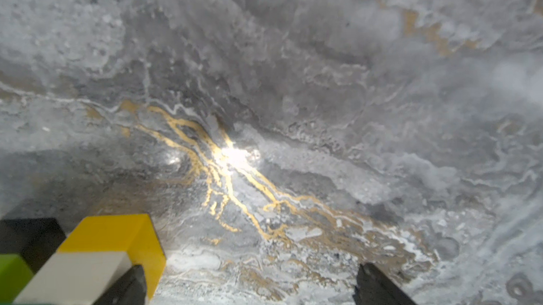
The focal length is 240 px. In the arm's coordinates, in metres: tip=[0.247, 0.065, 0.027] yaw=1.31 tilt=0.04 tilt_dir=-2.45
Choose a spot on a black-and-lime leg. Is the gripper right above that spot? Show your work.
Black-and-lime leg: at (3, 254)
Spot straight below the gripper: (258, 235)
Error right in the image ~ -0.102 m
Error up in the image ~ 0.004 m
Image right, in the arm's axes = (cos(yaw), sin(yaw)) = (cos(1.31), sin(1.31)) = (0.258, 0.966)
Image up, in the arm's axes = (-sin(yaw), cos(yaw)) = (-0.966, 0.258)
Move = error right * image right + error up * image up = -0.102 * (0.258, 0.966) + 0.004 * (-0.966, 0.258) = (-0.030, -0.097) m
Goal = tip + move = (0.247, 0.065) + (-0.030, -0.097) = (0.217, -0.032) m
Length of the move = sqrt((-0.030)**2 + (-0.097)**2) = 0.102 m
Lined up (within 0.02 m)? 0.102 >= 0.02, so no
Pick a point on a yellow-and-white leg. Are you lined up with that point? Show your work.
Yellow-and-white leg: at (106, 245)
Spot straight below the gripper: (258, 235)
Error right in the image ~ -0.059 m
Error up in the image ~ 0.010 m (measured parallel to the ground, though from here the point appears below the landing spot)
Image right, in the arm's axes = (cos(yaw), sin(yaw)) = (cos(1.31), sin(1.31)) = (0.258, 0.966)
Image up, in the arm's axes = (-sin(yaw), cos(yaw)) = (-0.966, 0.258)
Move = error right * image right + error up * image up = -0.059 * (0.258, 0.966) + 0.010 * (-0.966, 0.258) = (-0.025, -0.054) m
Goal = tip + move = (0.247, 0.065) + (-0.025, -0.054) = (0.222, 0.011) m
Length of the move = sqrt((-0.025)**2 + (-0.054)**2) = 0.060 m
Lined up (within 0.02 m)? 0.060 >= 0.02, so no
